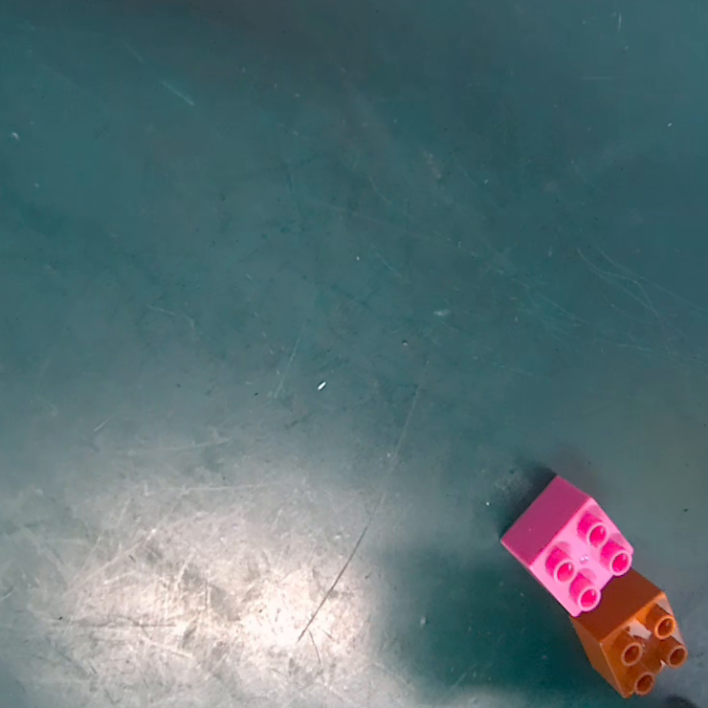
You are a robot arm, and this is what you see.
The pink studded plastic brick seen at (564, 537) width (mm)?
37
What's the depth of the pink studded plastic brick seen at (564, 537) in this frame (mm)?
218
